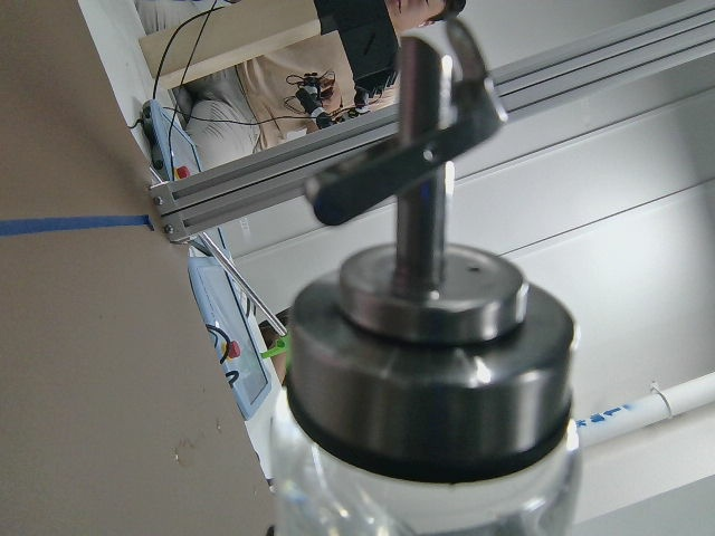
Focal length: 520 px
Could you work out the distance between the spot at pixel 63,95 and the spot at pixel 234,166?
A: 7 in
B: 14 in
A
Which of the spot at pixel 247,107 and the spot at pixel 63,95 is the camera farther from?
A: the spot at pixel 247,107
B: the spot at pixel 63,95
A
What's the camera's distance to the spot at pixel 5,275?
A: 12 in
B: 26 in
A
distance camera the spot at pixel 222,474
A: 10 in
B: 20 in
B
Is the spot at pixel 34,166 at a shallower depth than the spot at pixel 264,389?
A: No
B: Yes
B
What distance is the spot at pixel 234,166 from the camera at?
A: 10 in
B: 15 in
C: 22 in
C
